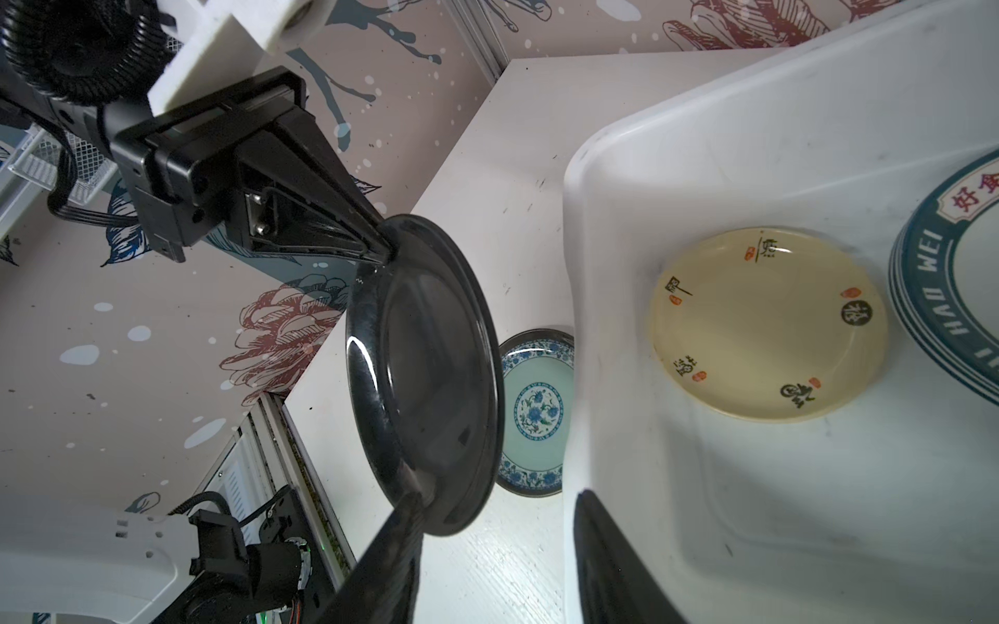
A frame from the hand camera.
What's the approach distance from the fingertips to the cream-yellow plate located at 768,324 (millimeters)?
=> 180 mm
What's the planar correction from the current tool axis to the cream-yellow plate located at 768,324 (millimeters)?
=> right by 219 mm, down by 50 mm
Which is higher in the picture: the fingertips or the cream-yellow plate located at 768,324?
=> the cream-yellow plate located at 768,324
